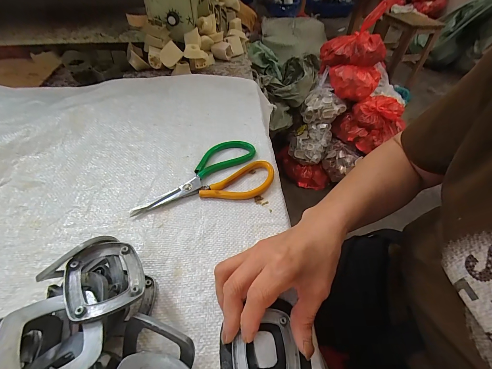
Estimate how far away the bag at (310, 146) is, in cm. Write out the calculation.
Edges: (289, 144), (329, 143)
Physical size ≈ 20.1 cm
Apparent size = √((329 − 289)² + (144 − 143)²) = 40 px
Focal length ≈ 240 px
Distance from the camera = focal length × physical size / apparent size = 240 × 20.1 / 40 = 120.6 cm
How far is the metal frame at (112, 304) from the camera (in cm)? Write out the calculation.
Edges: (63, 282), (144, 282)
Physical size ≈ 6.7 cm
Apparent size = 144 − 63 = 81 px
Distance from the camera = focal length × physical size / apparent size = 240 × 6.7 / 81 = 19.9 cm
